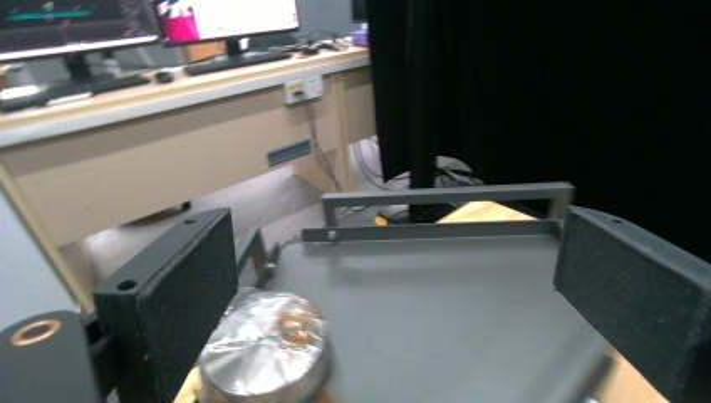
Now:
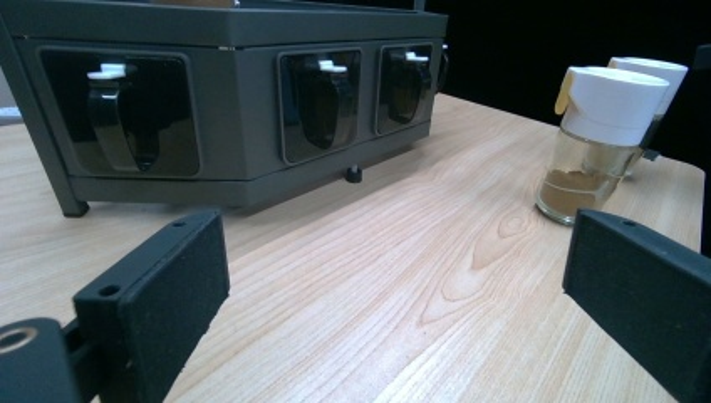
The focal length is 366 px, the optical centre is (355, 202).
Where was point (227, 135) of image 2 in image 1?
out of view
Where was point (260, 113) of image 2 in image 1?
out of view
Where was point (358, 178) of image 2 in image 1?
out of view
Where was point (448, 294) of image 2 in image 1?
out of view
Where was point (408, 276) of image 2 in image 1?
out of view
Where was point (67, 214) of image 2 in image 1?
out of view
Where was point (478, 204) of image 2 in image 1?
out of view
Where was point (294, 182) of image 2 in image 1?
out of view
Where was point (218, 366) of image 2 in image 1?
out of view
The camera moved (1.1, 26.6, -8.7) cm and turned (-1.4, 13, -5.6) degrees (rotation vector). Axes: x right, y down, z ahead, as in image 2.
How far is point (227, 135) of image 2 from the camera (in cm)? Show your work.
Same point in image 1: out of view, so can't triangulate
Depth by eye ~ 22.1 cm
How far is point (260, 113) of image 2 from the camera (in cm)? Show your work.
Same point in image 1: out of view, so can't triangulate
Depth by eye ~ 22.5 cm
